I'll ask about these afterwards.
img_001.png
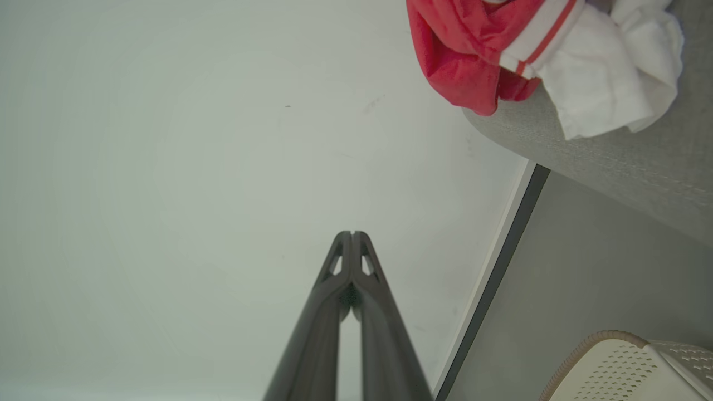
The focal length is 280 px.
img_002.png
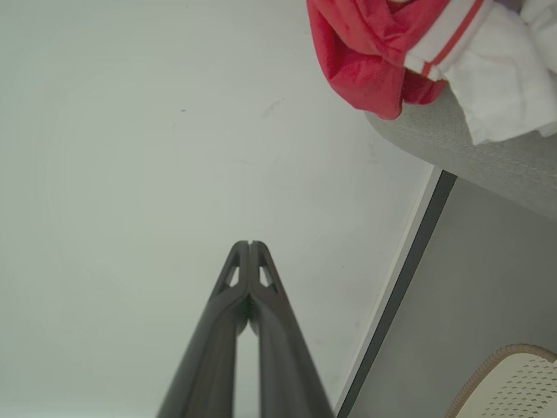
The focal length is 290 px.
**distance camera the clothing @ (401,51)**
0.147 m

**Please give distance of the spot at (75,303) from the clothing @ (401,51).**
0.790 m

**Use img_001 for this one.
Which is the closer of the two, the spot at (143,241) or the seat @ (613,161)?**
the seat @ (613,161)

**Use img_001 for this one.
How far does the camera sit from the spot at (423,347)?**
0.819 m

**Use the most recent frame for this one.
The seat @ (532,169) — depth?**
0.176 m

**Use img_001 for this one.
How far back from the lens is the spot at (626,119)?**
0.124 m

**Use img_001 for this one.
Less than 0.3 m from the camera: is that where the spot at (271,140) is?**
nope

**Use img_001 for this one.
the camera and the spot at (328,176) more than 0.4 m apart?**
yep

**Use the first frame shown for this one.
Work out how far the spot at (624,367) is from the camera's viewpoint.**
0.343 m

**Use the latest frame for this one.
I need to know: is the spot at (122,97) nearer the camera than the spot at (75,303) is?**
yep

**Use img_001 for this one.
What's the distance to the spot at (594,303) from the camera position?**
0.545 m

